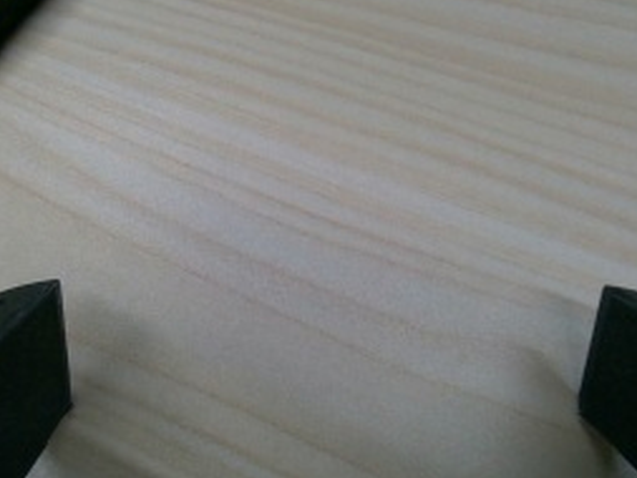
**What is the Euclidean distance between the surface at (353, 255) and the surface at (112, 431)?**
about 2.2 inches

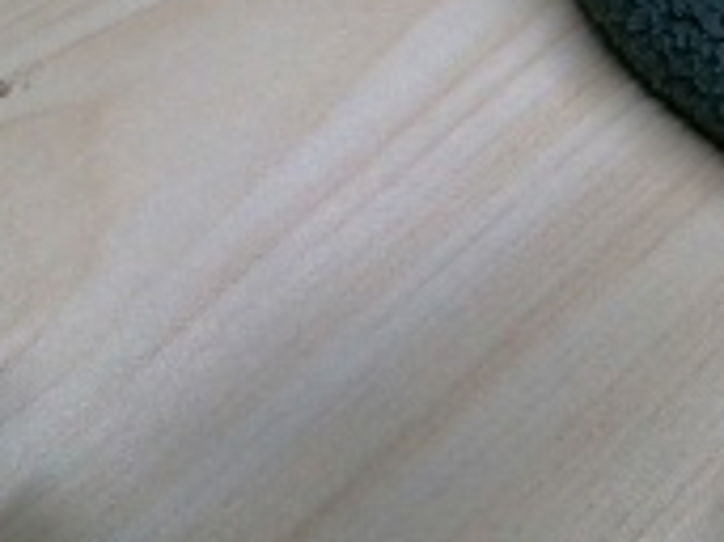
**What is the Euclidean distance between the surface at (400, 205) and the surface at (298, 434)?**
about 1.3 inches

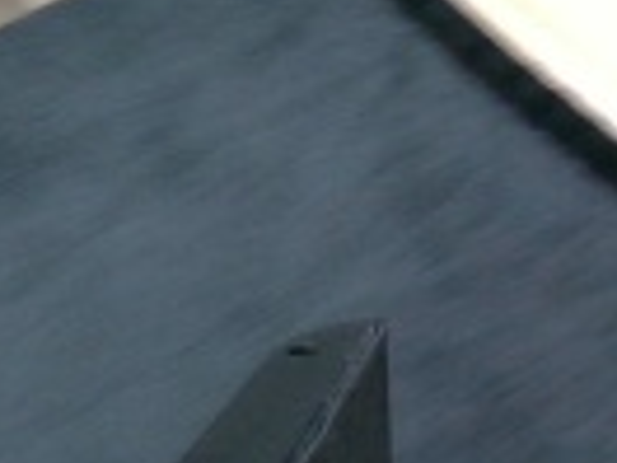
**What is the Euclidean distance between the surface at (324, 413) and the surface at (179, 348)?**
about 4.4 inches

